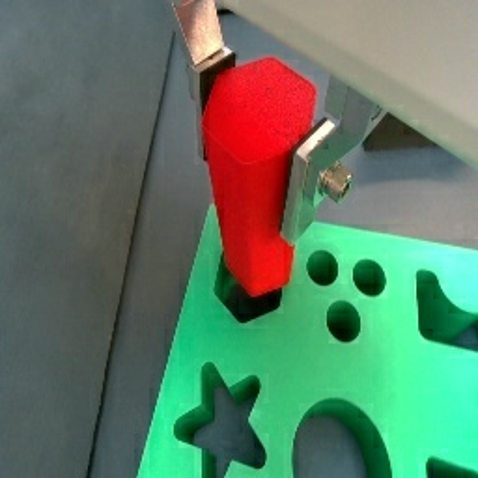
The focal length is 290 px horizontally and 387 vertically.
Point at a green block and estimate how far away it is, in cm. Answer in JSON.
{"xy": [365, 333], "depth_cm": 18.4}
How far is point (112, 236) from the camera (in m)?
0.28
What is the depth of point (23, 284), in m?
0.21
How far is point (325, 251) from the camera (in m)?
0.21
